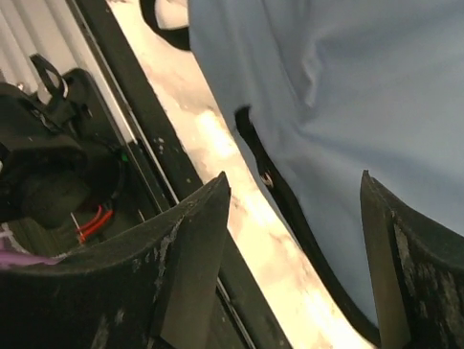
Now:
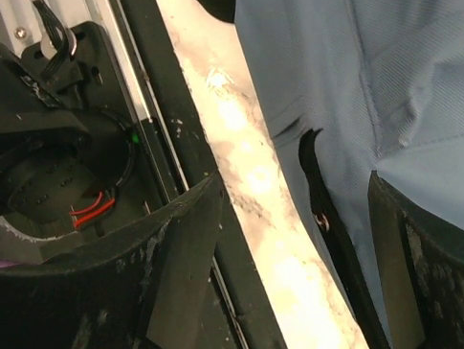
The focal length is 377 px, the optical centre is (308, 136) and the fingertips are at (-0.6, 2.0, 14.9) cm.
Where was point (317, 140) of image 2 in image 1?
[251, 115]
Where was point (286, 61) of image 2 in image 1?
[228, 66]
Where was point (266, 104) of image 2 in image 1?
[223, 105]
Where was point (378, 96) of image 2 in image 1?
[291, 75]
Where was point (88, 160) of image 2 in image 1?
[85, 176]
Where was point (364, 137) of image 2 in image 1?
[288, 109]
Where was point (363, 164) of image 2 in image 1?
[291, 130]
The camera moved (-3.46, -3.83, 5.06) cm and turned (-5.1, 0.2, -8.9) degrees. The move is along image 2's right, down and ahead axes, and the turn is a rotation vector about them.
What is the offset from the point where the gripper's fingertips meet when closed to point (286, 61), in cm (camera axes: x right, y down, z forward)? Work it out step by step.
Match in image 1: (228, 66)
Lens distortion: small
Corrected for the turn = (228, 66) rotated by (5.1, -0.2, 8.9) degrees = (240, 19)
Shift in x = 240 - 286 = -46 px
Pixels from centre = 240 - 308 = -68 px
Depth = (focal length * move right - pixels from centre * move ahead) / shift = (377 * (-3.46) - (-68) * 5.06) / (-46) = (-1304.42 - (-344.08)) / (-46) = -960.34 / (-46) = 20.9 cm
Right of the camera = (x - centre x) * depth / focal length = (286 - 308) * 20.9 / 377 = -1.2 cm
Down from the camera = (y - centre y) * depth / focal length = (61 - 136) * 20.9 / 377 = -4.2 cm
Offset = (right, down, depth) - fingertips = (-1.2, -4.2, 20.9) - (-0.6, 2.0, 14.9) = (-0.6, -6.2, 6.0) cm
Would the fingertips close on that exact spot? no
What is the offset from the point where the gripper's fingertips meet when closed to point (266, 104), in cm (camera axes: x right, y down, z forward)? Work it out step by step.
Match in image 1: (223, 105)
Lens distortion: small
Corrected for the turn = (223, 105) rotated by (5.1, -0.2, 8.9) degrees = (229, 58)
Shift in y = 58 - 104 = -46 px
Pixels from centre = 58 - 136 = -78 px
Depth = (focal length * move down - pixels from centre * move ahead) / shift = (377 * (-3.83) - (-78) * 5.06) / (-46) = (-1443.91 - (-394.68)) / (-46) = -1049.23 / (-46) = 22.8 cm
Right of the camera = (x - centre x) * depth / focal length = (266 - 308) * 22.8 / 377 = -2.5 cm
Down from the camera = (y - centre y) * depth / focal length = (104 - 136) * 22.8 / 377 = -1.9 cm
Offset = (right, down, depth) - fingertips = (-2.5, -1.9, 22.8) - (-0.6, 2.0, 14.9) = (-1.9, -3.9, 7.9) cm
Would the fingertips close on that exact spot? no
